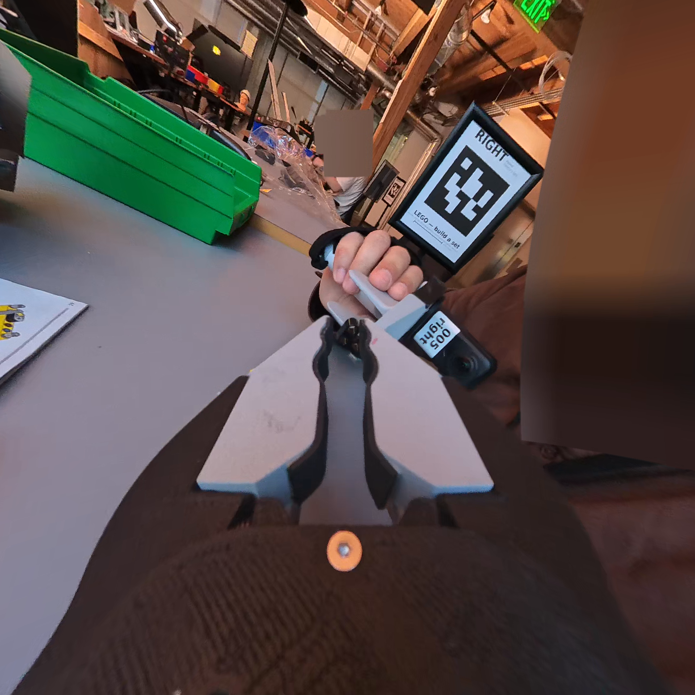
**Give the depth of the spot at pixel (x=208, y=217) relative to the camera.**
around 38.9 centimeters

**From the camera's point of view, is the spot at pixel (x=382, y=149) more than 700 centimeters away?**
nope

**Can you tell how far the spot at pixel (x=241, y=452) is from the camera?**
around 7.1 centimeters

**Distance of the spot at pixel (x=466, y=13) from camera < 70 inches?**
nope

